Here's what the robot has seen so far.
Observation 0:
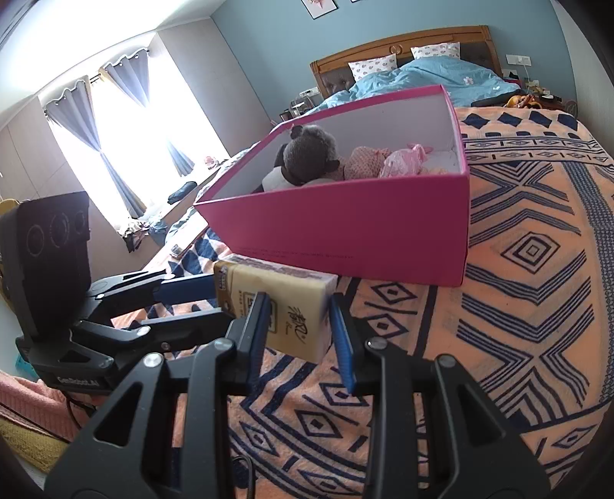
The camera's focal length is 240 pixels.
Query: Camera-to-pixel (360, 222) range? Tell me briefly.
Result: Close to 16.5 centimeters.
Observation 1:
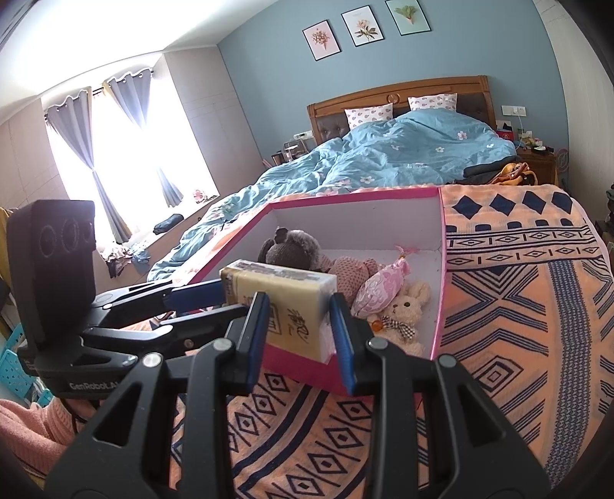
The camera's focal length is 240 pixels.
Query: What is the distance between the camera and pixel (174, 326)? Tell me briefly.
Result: Somewhere near 10.2 centimeters.
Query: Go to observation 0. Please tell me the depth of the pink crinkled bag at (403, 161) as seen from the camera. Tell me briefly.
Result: The pink crinkled bag at (403, 161) sits about 21.2 centimeters away.
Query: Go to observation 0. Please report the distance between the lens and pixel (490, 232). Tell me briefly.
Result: That's 17.5 centimeters.
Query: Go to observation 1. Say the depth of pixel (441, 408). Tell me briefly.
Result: About 4.8 centimeters.
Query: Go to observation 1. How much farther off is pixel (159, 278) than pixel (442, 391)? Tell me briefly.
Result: Around 90.7 centimeters deeper.
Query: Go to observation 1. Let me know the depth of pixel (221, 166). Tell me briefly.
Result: It's roughly 264.6 centimeters from the lens.
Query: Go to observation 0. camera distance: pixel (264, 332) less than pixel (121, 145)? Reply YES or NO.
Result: YES
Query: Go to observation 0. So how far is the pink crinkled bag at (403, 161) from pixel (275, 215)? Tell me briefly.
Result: It's about 13.9 centimeters.
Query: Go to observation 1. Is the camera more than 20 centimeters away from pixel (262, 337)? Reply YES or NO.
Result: NO
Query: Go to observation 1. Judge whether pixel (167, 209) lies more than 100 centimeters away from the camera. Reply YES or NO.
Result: YES
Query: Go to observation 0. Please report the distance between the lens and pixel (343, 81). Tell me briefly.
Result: Around 188.0 centimeters.
